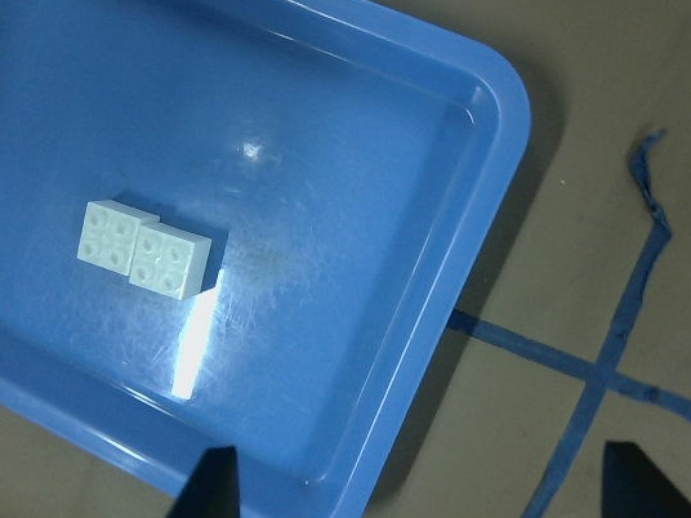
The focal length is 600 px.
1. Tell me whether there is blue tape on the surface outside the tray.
Yes, there is blue tape on the surface outside the tray.
2. how far apart the tray at (473, 230) and point (593, 71)
About 9.4 centimetres, straight-line.
3. Point (350, 249) vs point (593, 71): is the first one nearer the camera?
no
4. If you stretched a string from point (223, 427) straight to point (350, 249), how long would it be?
Approximately 12.7 centimetres.
5. In this picture, how far from the camera is the tray at (473, 230)?
26.1 centimetres from the camera.
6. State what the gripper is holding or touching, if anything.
Nothing
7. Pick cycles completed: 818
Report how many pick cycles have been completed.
818 pick cycles have been completed.
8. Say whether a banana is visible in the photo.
No, there is no banana visible in the photo.
